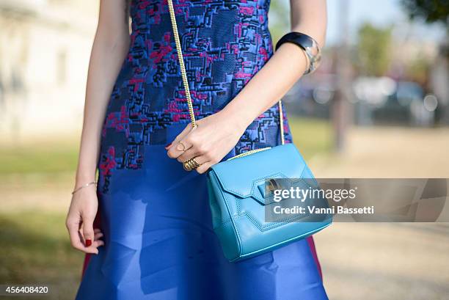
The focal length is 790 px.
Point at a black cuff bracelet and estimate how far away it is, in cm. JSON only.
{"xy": [305, 46], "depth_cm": 139.2}
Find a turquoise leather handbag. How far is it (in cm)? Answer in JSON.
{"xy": [255, 204], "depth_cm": 131.7}
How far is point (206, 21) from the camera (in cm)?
142.0
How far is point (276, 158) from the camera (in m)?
1.359
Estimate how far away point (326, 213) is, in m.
1.361
